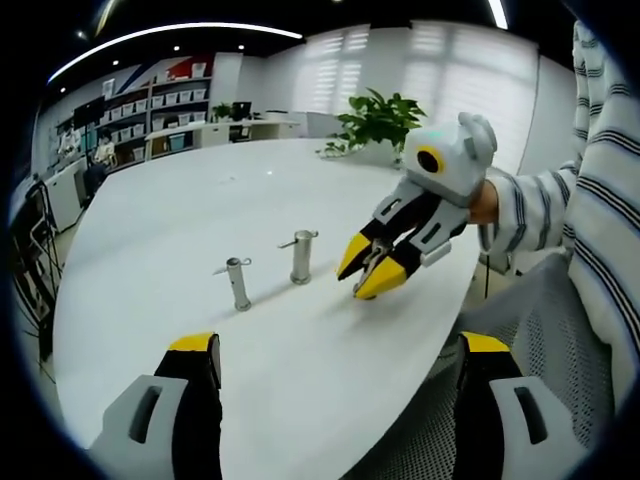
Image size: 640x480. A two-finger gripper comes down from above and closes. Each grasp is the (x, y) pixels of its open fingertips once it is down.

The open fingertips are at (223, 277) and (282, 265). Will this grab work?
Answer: No

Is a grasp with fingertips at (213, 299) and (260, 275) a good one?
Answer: Yes

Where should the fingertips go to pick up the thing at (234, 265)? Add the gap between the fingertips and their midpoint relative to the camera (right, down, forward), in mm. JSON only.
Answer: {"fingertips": [[204, 291], [267, 279]], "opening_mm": 66, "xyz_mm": [-96, 41, 190]}

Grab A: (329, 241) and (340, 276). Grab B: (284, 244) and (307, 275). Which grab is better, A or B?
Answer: B

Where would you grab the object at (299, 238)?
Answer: [[270, 266], [324, 251]]

